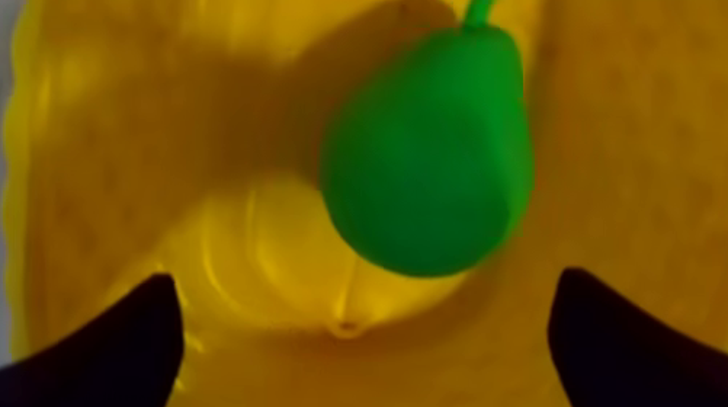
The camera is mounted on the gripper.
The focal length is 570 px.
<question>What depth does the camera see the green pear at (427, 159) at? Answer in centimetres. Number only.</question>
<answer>16.1</answer>
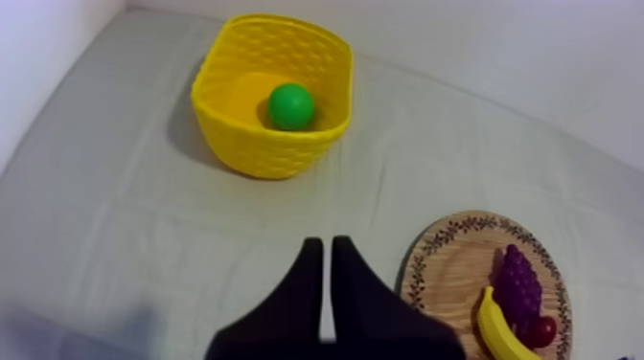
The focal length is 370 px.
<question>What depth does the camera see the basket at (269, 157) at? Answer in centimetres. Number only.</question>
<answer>45.3</answer>
